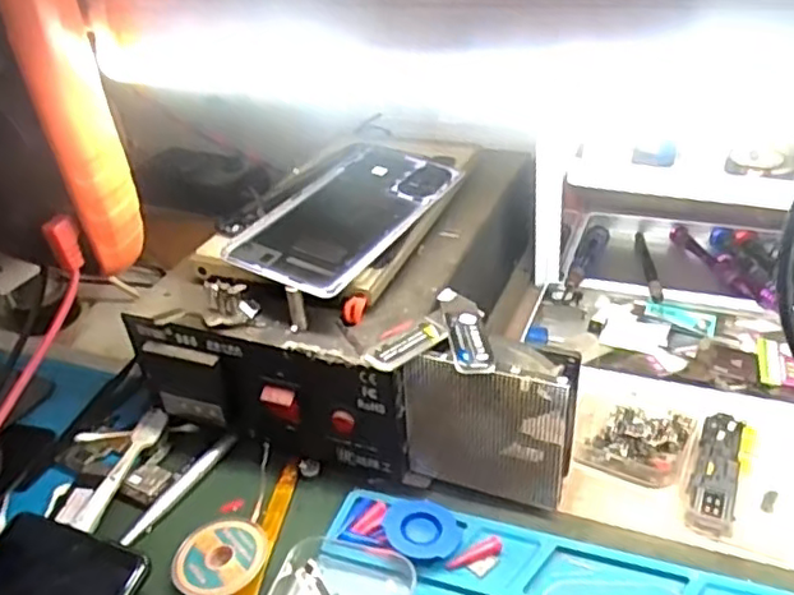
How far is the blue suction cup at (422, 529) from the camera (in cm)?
35.4
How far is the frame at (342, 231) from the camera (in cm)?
42.2
